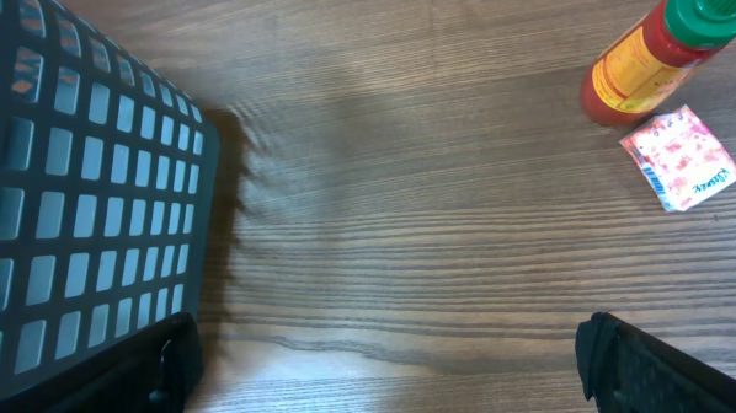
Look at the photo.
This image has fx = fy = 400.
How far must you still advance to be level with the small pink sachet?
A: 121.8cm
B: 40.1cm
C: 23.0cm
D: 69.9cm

C

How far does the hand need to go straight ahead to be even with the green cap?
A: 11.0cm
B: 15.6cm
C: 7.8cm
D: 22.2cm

B

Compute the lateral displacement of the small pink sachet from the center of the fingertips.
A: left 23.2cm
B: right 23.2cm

B

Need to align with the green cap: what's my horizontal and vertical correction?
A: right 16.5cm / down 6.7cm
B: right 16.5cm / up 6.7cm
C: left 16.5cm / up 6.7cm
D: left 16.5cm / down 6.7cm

B

